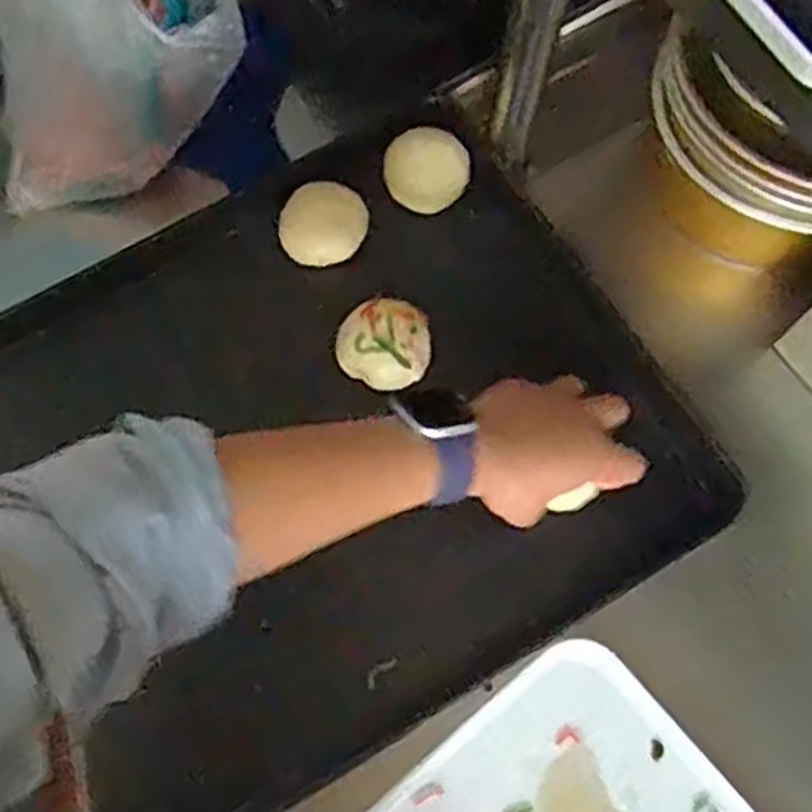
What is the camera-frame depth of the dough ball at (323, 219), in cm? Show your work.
Edge pixels: (277, 223), (370, 223)
Real span across the line of sight ≈ 7.0 cm
Apparent span = 370 − 277 = 93 px
Focal length ≈ 890 px
Depth = focal length × real span / apparent span = 890 × 7.0 / 93 = 67.0 cm
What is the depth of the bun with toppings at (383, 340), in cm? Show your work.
Edge pixels: (334, 346), (432, 346)
Real span across the line of sight ≈ 7.1 cm
Apparent span = 432 − 334 = 98 px
Depth = focal length × real span / apparent span = 890 × 7.1 / 98 = 64.5 cm
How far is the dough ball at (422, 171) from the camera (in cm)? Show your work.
Edge pixels: (426, 126), (426, 216)
Real span across the line of sight ≈ 7.0 cm
Apparent span = 216 − 126 = 90 px
Depth = focal length × real span / apparent span = 890 × 7.0 / 90 = 69.2 cm
